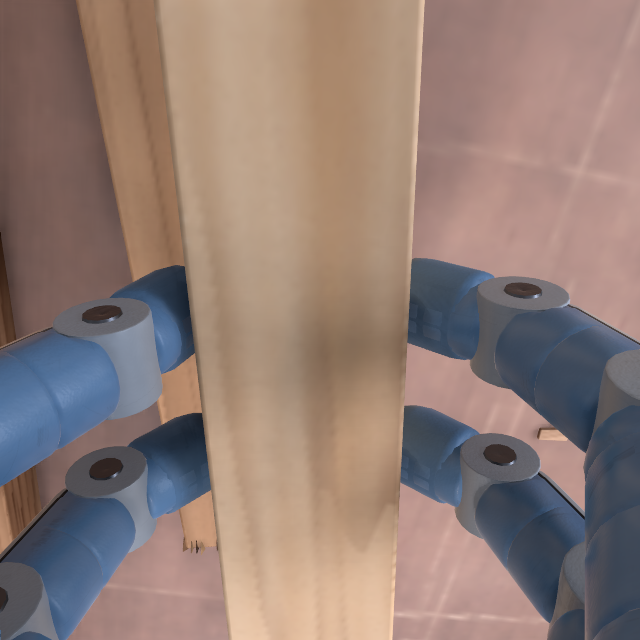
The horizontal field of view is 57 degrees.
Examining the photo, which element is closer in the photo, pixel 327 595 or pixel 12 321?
pixel 327 595

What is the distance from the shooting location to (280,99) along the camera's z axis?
0.092 m

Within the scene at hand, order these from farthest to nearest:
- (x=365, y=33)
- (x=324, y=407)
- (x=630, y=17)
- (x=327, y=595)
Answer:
(x=630, y=17) → (x=327, y=595) → (x=324, y=407) → (x=365, y=33)

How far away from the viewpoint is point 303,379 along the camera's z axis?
0.372ft

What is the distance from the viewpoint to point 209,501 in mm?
213

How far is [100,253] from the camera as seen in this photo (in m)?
0.199

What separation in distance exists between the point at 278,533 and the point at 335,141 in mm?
83

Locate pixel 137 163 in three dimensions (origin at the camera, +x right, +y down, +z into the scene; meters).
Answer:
(-0.050, -0.043, 0.162)

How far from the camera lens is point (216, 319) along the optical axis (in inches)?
4.24

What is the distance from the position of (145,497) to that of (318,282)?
2.31 inches

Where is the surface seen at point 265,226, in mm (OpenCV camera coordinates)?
(-9, -16, 101)

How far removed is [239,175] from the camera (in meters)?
0.097

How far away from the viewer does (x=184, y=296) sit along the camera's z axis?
0.373 feet

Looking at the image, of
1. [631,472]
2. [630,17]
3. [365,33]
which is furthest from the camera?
[630,17]

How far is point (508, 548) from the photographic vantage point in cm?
11.0

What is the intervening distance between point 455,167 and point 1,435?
156 mm

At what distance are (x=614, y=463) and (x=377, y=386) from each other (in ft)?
0.172

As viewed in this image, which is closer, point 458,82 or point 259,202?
point 259,202

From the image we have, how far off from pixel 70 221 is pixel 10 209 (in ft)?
0.062

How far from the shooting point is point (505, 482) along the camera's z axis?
0.382 ft

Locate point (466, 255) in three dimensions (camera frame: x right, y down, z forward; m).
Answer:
(0.050, -0.022, 0.205)

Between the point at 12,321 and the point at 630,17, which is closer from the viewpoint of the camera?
the point at 630,17

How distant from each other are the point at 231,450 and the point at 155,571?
0.173m
